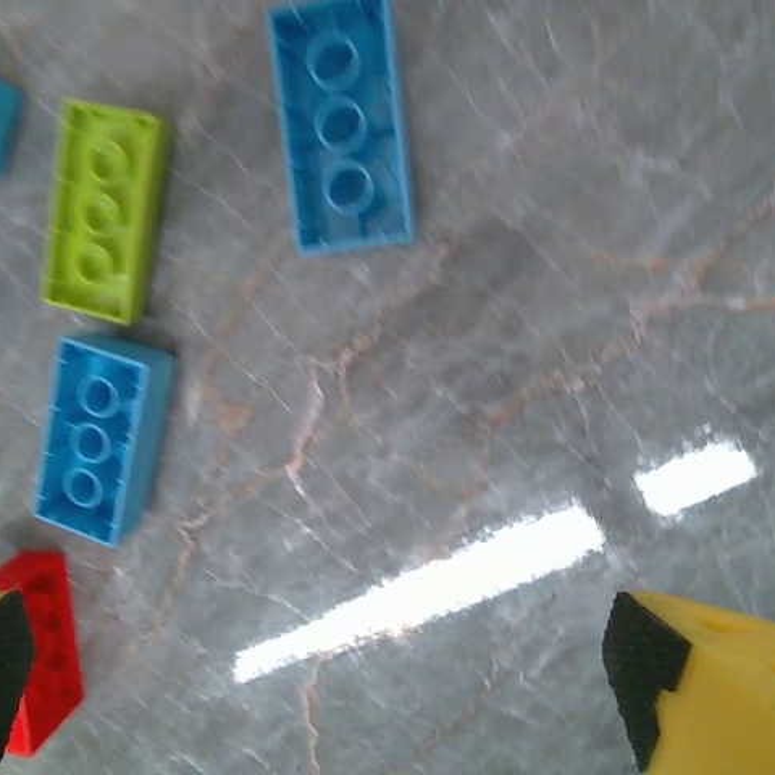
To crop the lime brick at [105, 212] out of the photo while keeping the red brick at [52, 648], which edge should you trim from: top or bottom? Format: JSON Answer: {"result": "top"}
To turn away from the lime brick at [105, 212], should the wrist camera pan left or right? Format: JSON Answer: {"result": "right"}
